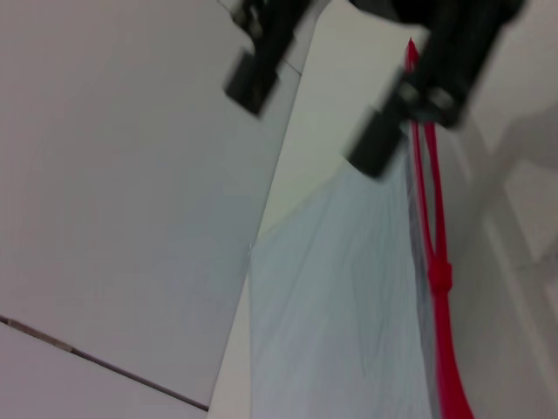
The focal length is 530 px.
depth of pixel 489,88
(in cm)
It's roughly 36.9 centimeters from the lens.
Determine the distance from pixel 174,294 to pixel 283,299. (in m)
0.089 meters
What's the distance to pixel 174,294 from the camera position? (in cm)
Approximately 43.2 centimeters.
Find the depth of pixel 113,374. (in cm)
I'd say 37.9 centimeters.
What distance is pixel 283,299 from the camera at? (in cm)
42.2 centimeters.
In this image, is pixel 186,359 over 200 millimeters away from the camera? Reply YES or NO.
YES
